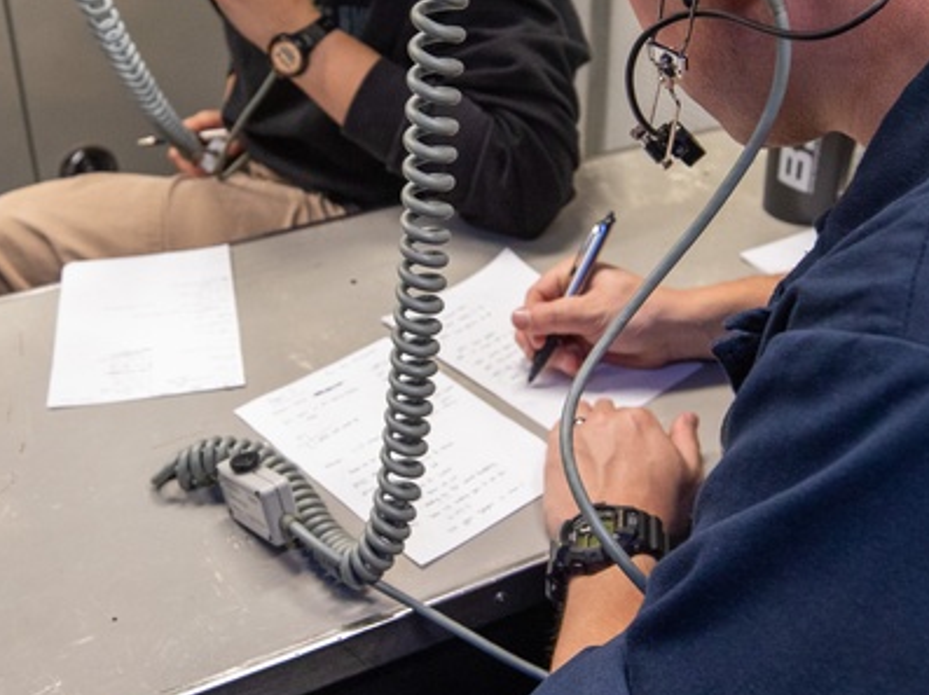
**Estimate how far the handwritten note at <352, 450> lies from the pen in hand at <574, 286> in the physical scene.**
20.7 centimetres

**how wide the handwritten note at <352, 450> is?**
19.3 centimetres

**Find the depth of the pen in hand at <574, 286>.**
103.1 centimetres

